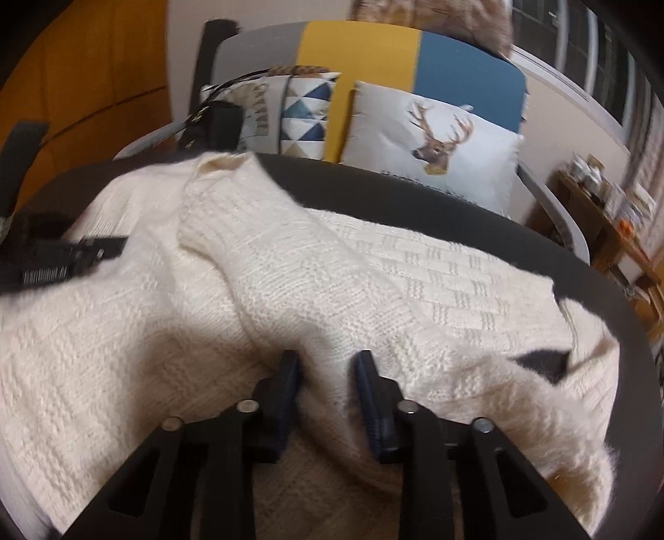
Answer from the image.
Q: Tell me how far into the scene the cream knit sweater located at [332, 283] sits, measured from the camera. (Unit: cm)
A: 13.0
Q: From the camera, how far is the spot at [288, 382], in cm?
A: 8.9
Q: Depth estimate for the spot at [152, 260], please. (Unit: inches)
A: 5.3
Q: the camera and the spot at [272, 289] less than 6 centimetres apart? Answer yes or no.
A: No.
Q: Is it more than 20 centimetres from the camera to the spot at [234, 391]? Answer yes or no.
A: No.
